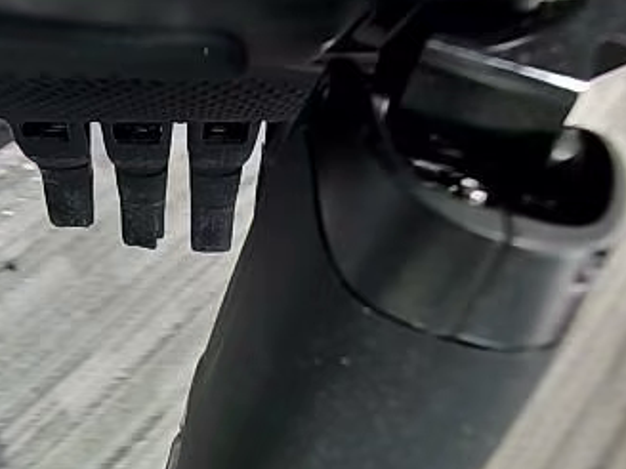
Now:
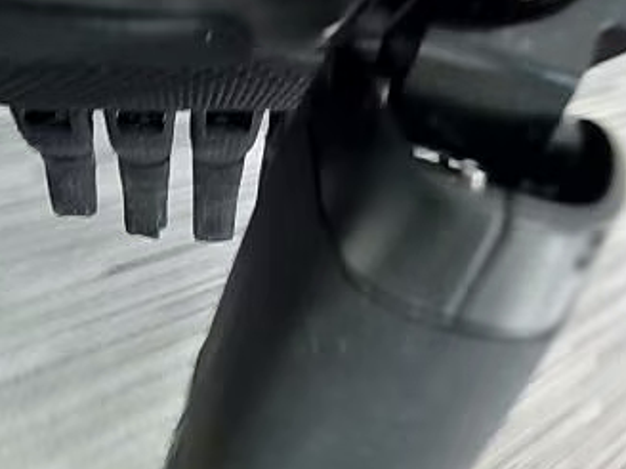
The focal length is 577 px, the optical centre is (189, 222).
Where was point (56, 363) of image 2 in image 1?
[183, 311]
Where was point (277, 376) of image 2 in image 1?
on the gripper
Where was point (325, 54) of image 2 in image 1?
on the gripper
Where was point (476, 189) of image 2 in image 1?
on the gripper
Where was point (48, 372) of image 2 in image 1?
[180, 322]
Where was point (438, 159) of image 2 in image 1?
on the gripper
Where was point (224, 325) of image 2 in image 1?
on the gripper
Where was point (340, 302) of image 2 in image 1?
on the gripper
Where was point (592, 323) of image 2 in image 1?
out of view
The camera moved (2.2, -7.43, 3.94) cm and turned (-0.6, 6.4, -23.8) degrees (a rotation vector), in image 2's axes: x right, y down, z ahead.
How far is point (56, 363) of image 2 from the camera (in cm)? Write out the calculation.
Same point in image 1: (183, 311)
Lens distortion: small
Without the rotation = (183, 311) rotated by (0.6, -6.4, 23.8) degrees = (85, 283)
Disparity in y = 283 - 363 = -80 px
Pixels from centre = 283 - 222 = 61 px
Depth = (focal length · move down - pixels from centre · move ahead) / disparity = (577 · (-7.43) - 61 · 3.94) / (-80) = (-4287.11 - 240.34) / (-80) = -4527.45 / (-80) = 56.6 cm
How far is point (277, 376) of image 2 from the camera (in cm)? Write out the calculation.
Same point in image 1: it moves with the camera, so can't triangulate
Depth ≈ 6.0 cm
